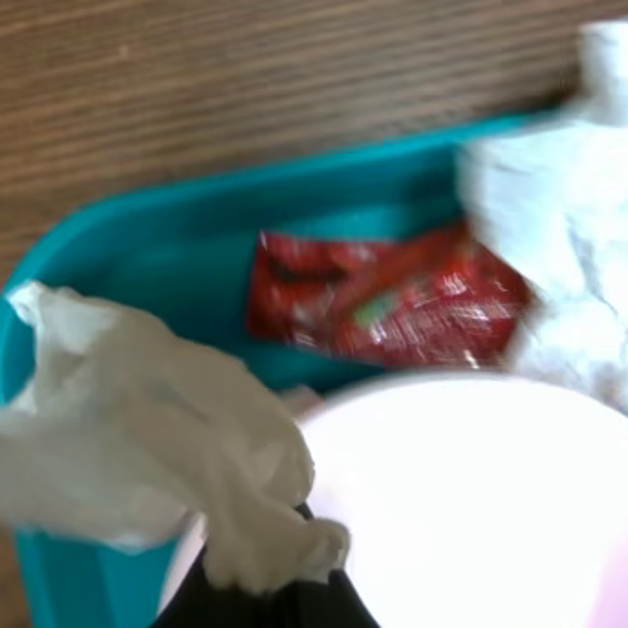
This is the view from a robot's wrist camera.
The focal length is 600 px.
the red wrapper estimated length ... 6.7 cm.
the red wrapper - width ... 3.0 cm.
the red wrapper distance from lens ... 14.0 cm.
